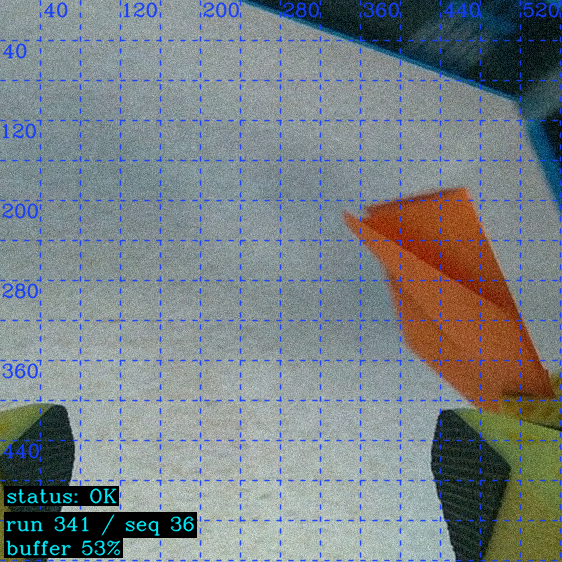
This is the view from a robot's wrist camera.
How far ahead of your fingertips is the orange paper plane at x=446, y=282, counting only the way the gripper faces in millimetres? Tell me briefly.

154 millimetres along the approach axis.

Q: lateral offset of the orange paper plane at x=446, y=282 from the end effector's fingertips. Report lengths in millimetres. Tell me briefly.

My estimate is 96 millimetres to the right.

